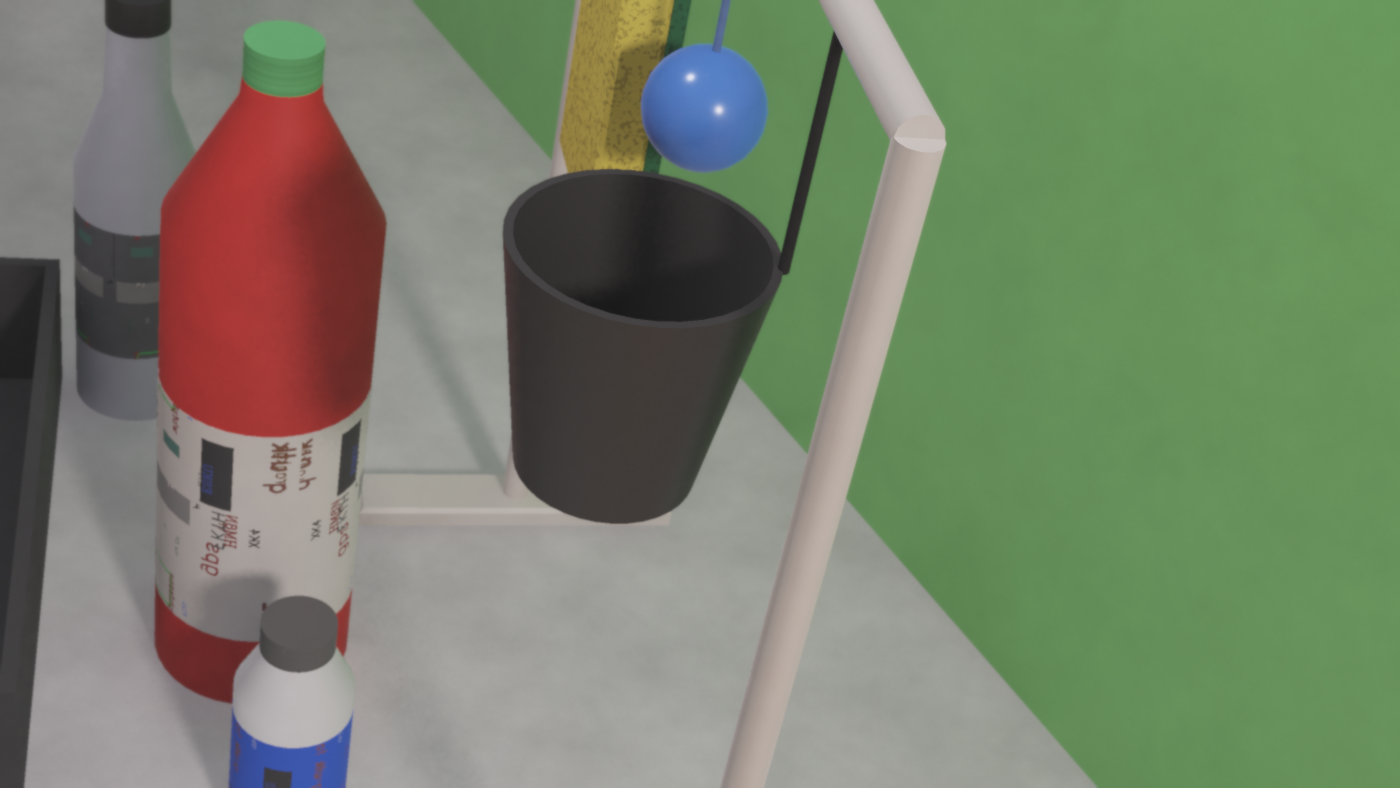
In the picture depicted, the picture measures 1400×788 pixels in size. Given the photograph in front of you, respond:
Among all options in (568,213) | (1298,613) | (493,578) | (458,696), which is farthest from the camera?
(493,578)

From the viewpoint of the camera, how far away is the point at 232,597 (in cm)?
86.0

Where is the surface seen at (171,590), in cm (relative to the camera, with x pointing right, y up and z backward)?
(-23.1, -8.6, -87.6)

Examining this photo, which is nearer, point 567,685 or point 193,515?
point 193,515

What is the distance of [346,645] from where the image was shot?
935 mm

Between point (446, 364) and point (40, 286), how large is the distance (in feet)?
0.735

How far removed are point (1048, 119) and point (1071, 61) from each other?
31 millimetres

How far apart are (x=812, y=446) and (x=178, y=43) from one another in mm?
939

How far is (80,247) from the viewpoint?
0.989m

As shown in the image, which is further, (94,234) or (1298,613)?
(94,234)

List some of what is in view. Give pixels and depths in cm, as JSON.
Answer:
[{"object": "cup", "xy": [614, 377], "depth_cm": 56.8}]

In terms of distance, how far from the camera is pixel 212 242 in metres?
0.762

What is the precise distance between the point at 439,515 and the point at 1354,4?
19.86 inches

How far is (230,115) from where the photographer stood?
76.2 cm

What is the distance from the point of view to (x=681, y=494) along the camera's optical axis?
62.0cm

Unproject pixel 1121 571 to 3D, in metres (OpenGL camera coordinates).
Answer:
(0.191, -0.080, -0.908)

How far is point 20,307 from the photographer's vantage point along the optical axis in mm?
1020

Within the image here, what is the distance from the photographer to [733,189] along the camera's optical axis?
113.2cm
